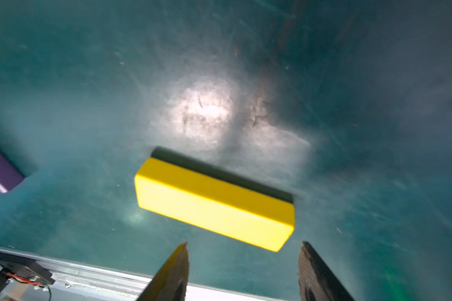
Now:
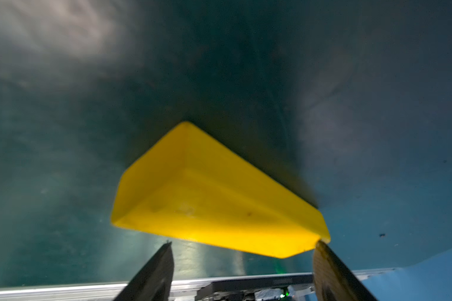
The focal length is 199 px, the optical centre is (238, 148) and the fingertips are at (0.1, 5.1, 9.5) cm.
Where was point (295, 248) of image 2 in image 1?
[278, 240]
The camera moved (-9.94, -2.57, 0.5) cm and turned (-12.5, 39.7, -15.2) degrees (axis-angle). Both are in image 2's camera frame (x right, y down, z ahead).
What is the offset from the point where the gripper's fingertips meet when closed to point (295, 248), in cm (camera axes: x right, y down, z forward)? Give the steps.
Same point in image 1: (278, 240)
Lens distortion: small
With the camera's turn undone = (278, 240) rotated by (12.5, -39.7, 15.2) degrees = (111, 188)
Shift in x = 111 - 295 = -184 px
Pixels from centre = 111 - 238 = -127 px
Depth = (focal length × move right - pixels from centre × move ahead) / shift = (199 × (-9.94) - (-127) × 0.5) / (-184) = (-1978.06 - (-63.5)) / (-184) = -1914.56 / (-184) = 10.4 cm
Right of the camera ≈ 3.0 cm
Down from the camera ≈ 4.9 cm
Offset = (right, down, depth) - fingertips = (3.0, 4.9, 10.4) - (0.1, 5.1, 9.5) = (2.9, -0.2, 0.9) cm
Would the fingertips close on that exact spot? maybe
